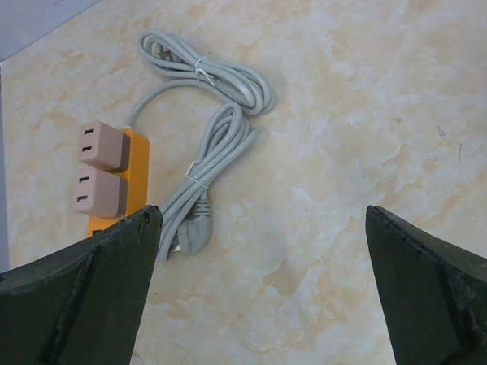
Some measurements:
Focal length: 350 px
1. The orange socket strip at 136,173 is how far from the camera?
The camera is 14.7 in from the orange socket strip at 136,173.
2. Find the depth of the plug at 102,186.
It's roughly 12.9 in from the lens.
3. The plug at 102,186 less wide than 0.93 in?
no
